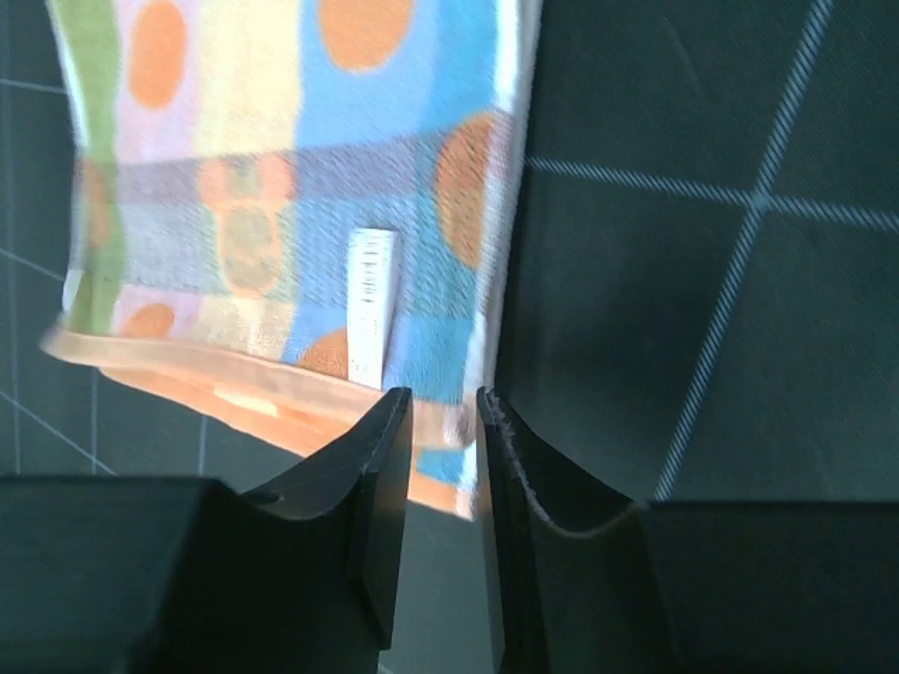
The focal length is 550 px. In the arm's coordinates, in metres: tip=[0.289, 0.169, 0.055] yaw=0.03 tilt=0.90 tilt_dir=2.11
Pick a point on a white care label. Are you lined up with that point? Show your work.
White care label: at (372, 266)
Where the gripper would land if it went straight down: (508, 377)
Gap right in the image ≈ -0.044 m
Gap up in the image ≈ 0.037 m
Image right, in the arm's axes = (cos(yaw), sin(yaw)) = (cos(0.03), sin(0.03)) = (1.000, 0.030)
Image up, in the arm's axes = (-sin(yaw), cos(yaw)) = (-0.030, 1.000)
Move = gap right * image right + gap up * image up = -0.044 * (1.000, 0.030) + 0.037 * (-0.030, 1.000) = (-0.045, 0.036) m
Target = tip + move = (0.289, 0.169) + (-0.045, 0.036) = (0.244, 0.205) m
Length of the move = sqrt((-0.045)^2 + 0.036^2) = 0.058 m
Lined up (within 0.02 m)? 0.058 >= 0.02, so no
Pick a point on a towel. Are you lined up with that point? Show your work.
Towel: at (250, 132)
Where the gripper would land if it went straight down: (508, 377)
Gap right in the image ≈ -0.111 m
Gap up in the image ≈ 0.090 m
Image right, in the arm's axes = (cos(yaw), sin(yaw)) = (cos(0.03), sin(0.03)) = (1.000, 0.030)
Image up, in the arm's axes = (-sin(yaw), cos(yaw)) = (-0.030, 1.000)
Move = gap right * image right + gap up * image up = -0.111 * (1.000, 0.030) + 0.090 * (-0.030, 1.000) = (-0.114, 0.087) m
Target = tip + move = (0.289, 0.169) + (-0.114, 0.087) = (0.175, 0.256) m
Length of the move = sqrt((-0.114)^2 + 0.087^2) = 0.143 m
Lined up (within 0.02 m)? 0.143 >= 0.02, so no
